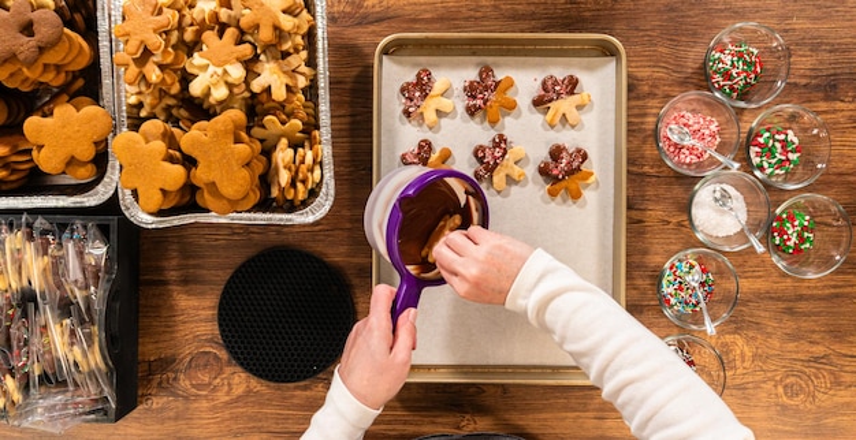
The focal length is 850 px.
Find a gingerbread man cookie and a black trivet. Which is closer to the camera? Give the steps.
Gingerbread man cookie: pixel (220, 157), depth ≈ 95.9 cm
Black trivet: pixel (285, 314), depth ≈ 115.4 cm
Comparison: 95.9 < 115.4
Closer to the camera: gingerbread man cookie
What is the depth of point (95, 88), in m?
1.07
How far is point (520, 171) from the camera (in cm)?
112.4
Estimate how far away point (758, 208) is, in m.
1.16
